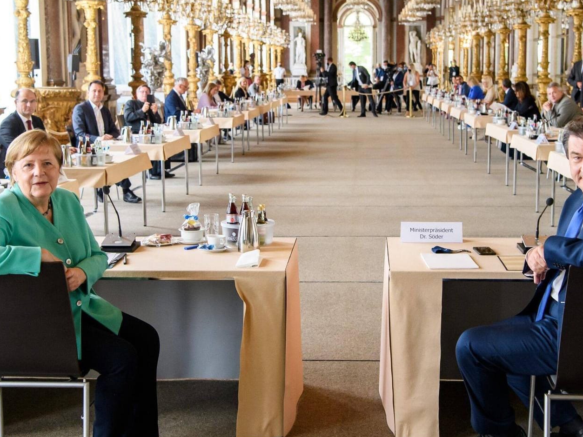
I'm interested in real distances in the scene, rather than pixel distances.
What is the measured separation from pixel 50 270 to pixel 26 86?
911cm

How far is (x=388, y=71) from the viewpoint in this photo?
2804 centimetres

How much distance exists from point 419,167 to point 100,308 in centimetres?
951

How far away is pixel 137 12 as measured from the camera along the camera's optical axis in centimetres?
1548

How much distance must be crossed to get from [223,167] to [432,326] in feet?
31.0

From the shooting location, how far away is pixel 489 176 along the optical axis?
36.8 feet

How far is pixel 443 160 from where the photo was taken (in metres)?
13.3

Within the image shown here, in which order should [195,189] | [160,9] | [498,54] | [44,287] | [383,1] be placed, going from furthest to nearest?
[383,1], [498,54], [160,9], [195,189], [44,287]

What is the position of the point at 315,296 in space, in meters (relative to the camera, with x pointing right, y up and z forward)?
(0.15, -0.47, 5.45)

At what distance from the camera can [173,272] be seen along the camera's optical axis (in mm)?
3350

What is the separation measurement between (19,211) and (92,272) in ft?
1.05

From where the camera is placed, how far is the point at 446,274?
3.24m

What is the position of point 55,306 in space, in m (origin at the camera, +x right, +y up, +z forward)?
(-0.73, -0.27, 2.85)

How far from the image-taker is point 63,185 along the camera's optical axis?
19.6 feet

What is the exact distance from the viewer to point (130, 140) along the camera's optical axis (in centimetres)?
846

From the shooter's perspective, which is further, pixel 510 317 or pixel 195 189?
pixel 195 189

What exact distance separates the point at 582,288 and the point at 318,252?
4181 millimetres

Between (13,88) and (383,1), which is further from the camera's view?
(383,1)

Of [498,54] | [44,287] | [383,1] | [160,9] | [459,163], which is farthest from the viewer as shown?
[383,1]

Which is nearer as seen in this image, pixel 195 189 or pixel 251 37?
pixel 195 189

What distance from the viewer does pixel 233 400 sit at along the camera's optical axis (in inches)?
150

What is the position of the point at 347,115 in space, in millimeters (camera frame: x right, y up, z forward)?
(1564, 2871, 25189)

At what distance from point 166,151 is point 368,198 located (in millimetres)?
2287
